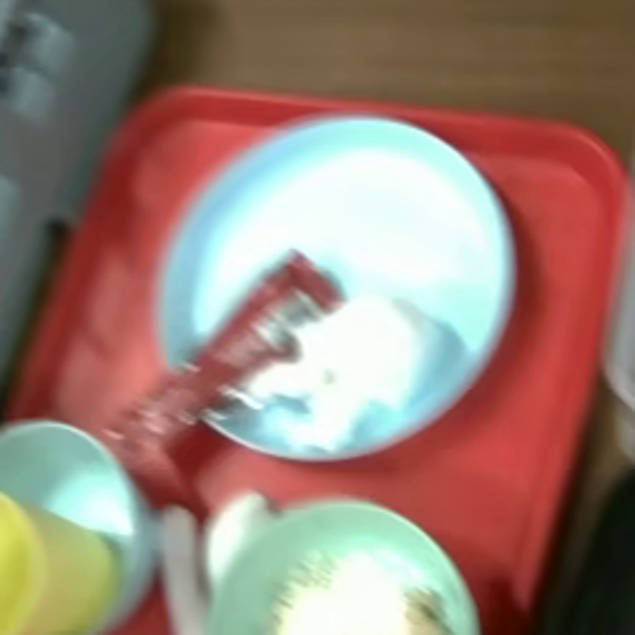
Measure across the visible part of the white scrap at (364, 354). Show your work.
Physical size ~ 8.9 cm
Opposite edges: (289, 430), (413, 306)
Size in the image = sqrt((413 - 289)**2 + (430 - 306)**2) = 175 px
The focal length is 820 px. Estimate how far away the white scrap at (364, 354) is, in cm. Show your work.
Distance = focal length * physical size / size in the image = 820 * 8.9 / 175 = 41.7 cm
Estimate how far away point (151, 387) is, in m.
0.452
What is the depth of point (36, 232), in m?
0.465
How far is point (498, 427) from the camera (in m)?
0.391
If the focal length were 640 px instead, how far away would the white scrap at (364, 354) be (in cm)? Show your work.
Distance = focal length * physical size / size in the image = 640 * 8.9 / 175 = 32.5 cm
